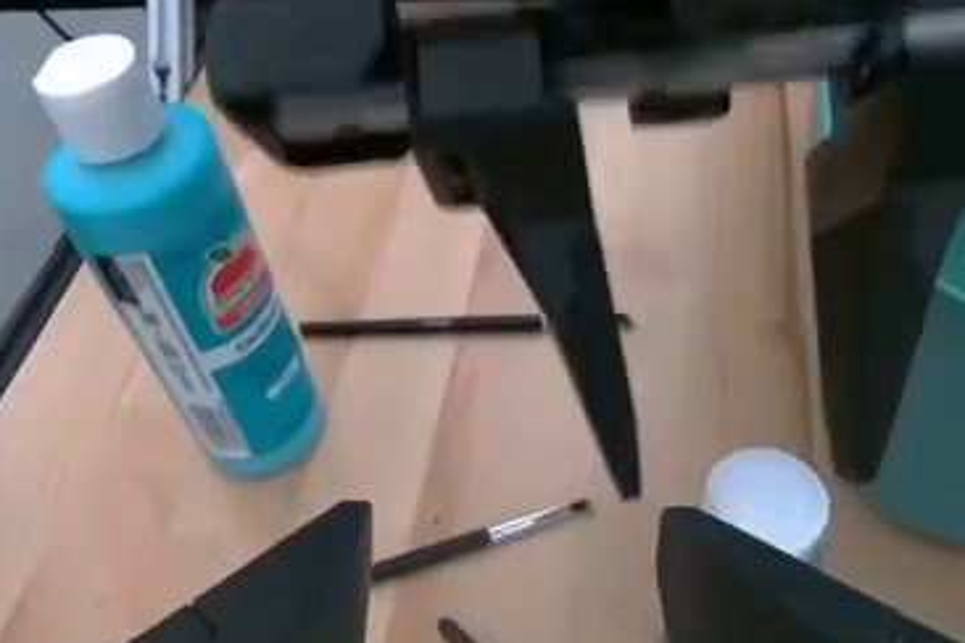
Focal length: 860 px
The real width of the white-capped blue bottle near column 138, row 185 is roughly 1.8 in.
Side to side, the width of the white cap near column 93, row 85 is about 1.0 in.
Relative to the camera, the white cap near column 93, row 85 sits at a depth of 8.3 in.
In camera coordinates, the white-capped blue bottle near column 138, row 185 has a depth of 8.9 in.
